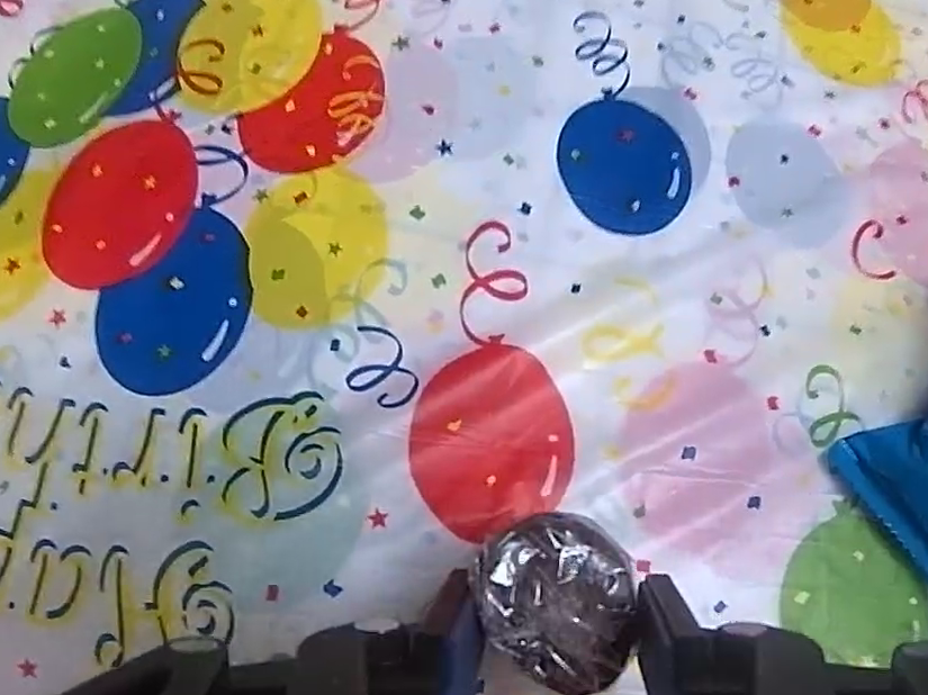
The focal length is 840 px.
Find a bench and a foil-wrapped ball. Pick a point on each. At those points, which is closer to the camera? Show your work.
Bench: at (695, 3), depth ≈ 25.2 cm
Foil-wrapped ball: at (555, 601), depth ≈ 14.7 cm
Depths: 14.7 < 25.2
Answer: foil-wrapped ball
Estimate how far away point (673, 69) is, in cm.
24.2
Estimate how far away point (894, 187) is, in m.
0.243
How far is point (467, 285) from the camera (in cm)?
20.9
